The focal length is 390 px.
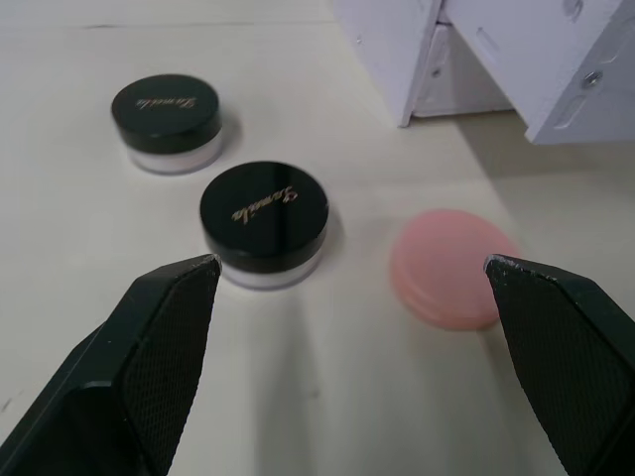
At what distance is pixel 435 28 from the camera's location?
19.4 centimetres

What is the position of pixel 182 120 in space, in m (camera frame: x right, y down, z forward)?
(-0.066, -0.057, 0.193)

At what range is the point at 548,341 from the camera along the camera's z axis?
0.245 feet

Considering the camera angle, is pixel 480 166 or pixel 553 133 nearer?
pixel 553 133

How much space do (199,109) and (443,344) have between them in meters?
0.16

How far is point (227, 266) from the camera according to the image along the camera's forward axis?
163 mm

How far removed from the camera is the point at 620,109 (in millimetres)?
132

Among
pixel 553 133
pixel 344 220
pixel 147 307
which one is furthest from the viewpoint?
pixel 344 220

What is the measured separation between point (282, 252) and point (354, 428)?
0.231 ft

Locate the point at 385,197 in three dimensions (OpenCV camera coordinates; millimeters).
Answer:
(38, -20, 210)

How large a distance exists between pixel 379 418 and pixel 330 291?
0.06 m

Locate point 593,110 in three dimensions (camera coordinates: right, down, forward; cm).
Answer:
(9.5, -4.2, 13.0)

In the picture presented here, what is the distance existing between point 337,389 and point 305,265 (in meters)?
0.05

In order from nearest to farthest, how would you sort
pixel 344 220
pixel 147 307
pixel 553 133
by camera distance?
pixel 147 307 < pixel 553 133 < pixel 344 220

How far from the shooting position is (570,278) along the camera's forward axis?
0.07m

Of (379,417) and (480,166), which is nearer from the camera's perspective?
(379,417)

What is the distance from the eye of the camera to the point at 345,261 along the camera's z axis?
182 millimetres

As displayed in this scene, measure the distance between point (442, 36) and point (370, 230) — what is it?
0.349ft

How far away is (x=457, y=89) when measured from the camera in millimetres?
227

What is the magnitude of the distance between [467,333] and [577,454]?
98 millimetres

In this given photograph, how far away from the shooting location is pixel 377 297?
0.17m

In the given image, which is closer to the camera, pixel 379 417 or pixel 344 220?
pixel 379 417

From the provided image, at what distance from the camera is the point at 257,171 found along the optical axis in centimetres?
17.7
